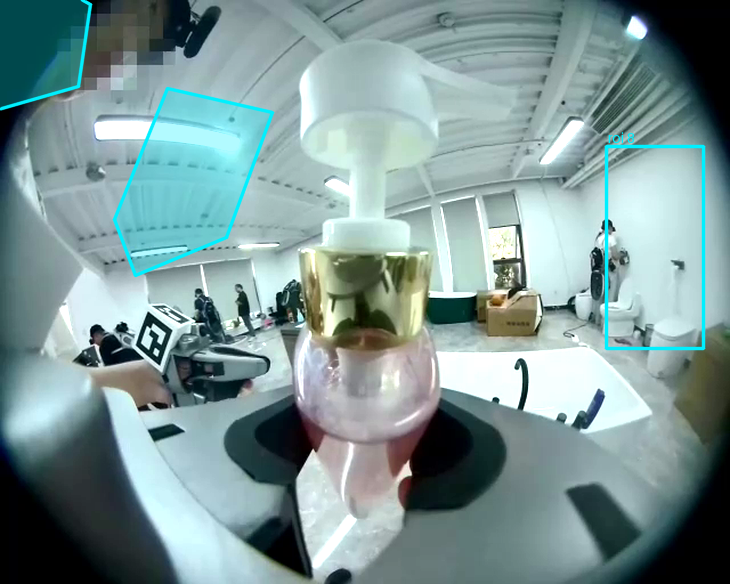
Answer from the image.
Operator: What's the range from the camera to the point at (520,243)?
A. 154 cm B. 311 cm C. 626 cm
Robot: B
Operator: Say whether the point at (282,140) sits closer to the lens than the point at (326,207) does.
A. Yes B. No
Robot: A
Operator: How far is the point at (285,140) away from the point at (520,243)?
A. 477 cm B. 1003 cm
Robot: A
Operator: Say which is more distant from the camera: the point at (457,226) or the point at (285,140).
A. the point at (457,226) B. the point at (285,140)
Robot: A
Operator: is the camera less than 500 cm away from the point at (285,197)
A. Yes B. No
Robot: A
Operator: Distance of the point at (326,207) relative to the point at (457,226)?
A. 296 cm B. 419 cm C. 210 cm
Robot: A
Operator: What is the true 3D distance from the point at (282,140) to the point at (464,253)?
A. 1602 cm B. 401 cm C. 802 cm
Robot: B
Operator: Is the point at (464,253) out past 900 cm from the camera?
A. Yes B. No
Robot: B
